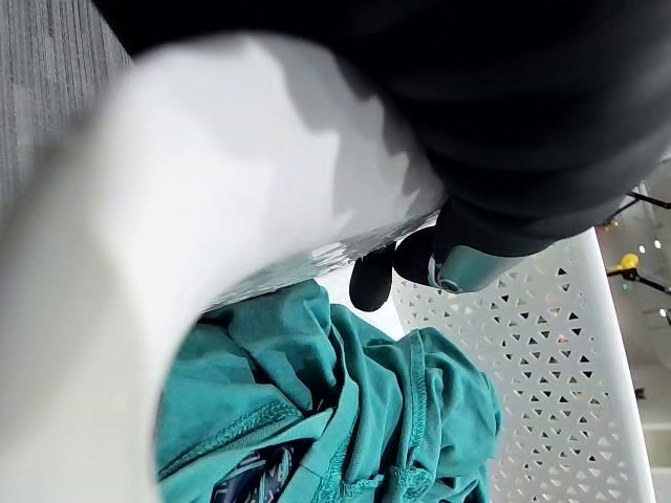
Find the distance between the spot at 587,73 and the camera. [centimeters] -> 4.0cm.
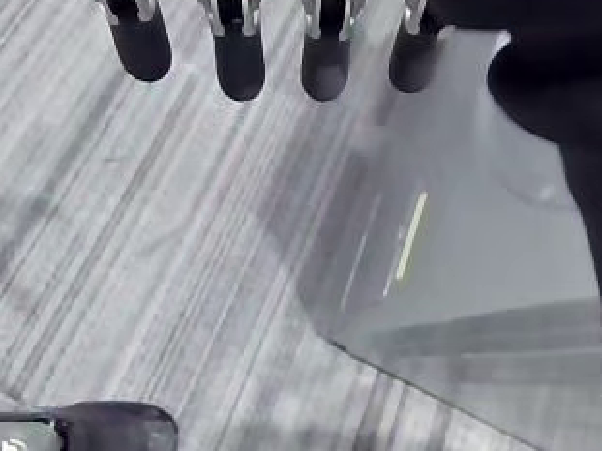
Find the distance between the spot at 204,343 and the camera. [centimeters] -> 60.0cm.
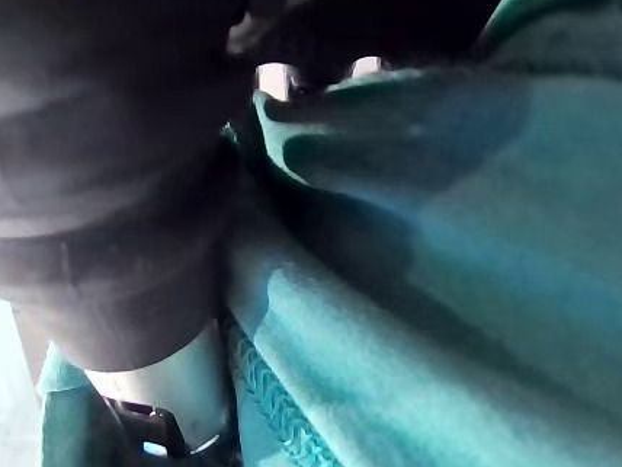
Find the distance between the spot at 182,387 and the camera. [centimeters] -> 7.9cm.
